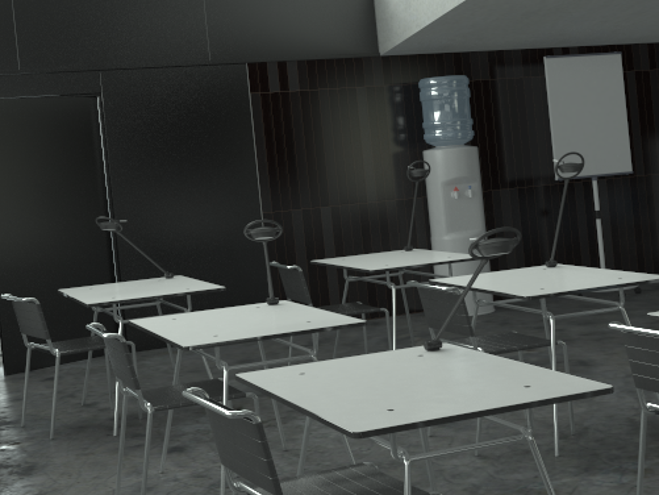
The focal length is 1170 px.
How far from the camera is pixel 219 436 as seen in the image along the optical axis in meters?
3.07

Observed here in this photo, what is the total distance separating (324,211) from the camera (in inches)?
342

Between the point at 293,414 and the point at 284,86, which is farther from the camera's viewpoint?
the point at 284,86

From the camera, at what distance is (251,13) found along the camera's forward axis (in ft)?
27.6

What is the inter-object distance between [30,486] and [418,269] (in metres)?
4.58

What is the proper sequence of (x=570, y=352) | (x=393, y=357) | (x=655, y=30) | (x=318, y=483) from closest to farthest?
(x=318, y=483) → (x=393, y=357) → (x=570, y=352) → (x=655, y=30)

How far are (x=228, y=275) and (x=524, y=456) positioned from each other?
13.2ft

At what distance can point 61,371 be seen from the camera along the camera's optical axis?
25.1 ft

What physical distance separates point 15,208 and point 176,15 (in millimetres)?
1789

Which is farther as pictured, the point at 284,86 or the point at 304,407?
the point at 284,86

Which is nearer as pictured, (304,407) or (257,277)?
(304,407)

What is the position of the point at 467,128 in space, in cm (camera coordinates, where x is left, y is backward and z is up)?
(-102, -861, 88)

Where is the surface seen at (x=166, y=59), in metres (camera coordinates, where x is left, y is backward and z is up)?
(1.16, -8.18, 1.33)

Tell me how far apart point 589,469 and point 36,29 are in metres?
5.03

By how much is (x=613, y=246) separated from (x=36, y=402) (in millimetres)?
5053

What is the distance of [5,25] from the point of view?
25.5 ft

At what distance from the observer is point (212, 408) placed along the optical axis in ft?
9.33

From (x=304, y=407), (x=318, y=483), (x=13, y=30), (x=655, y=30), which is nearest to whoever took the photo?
(x=304, y=407)

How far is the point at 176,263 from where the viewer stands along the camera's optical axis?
8288 millimetres

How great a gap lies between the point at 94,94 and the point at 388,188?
7.63 feet

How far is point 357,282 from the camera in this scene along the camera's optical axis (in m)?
8.81

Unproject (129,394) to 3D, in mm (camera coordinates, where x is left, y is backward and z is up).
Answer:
(785, -4614, -573)

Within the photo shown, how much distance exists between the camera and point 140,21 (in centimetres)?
810
